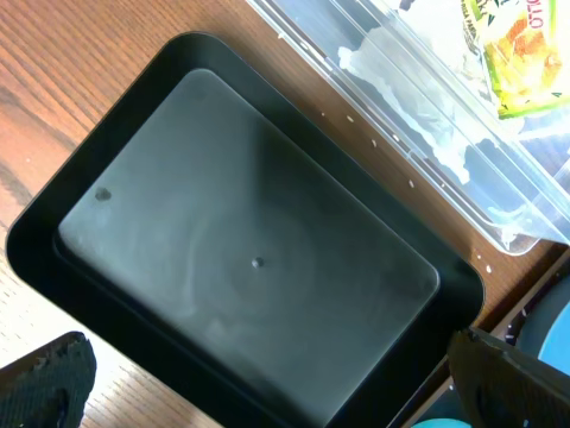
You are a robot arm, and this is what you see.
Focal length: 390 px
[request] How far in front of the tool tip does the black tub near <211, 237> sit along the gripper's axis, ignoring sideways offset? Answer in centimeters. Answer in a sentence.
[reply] Along where the gripper points, the separation between its tips and the black tub near <211, 237> is 17.2 centimeters.
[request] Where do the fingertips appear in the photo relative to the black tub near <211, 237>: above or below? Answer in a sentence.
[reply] In the photo, the fingertips are below the black tub near <211, 237>.
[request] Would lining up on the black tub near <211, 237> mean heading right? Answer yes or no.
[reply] No.
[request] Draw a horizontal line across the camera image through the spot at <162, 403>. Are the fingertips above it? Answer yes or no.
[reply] Yes.
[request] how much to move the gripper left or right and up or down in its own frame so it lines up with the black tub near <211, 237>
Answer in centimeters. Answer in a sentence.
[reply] Aligning the claw with the black tub near <211, 237> in the gripper's frame takes 4.1 centimeters left and 6.5 centimeters down.
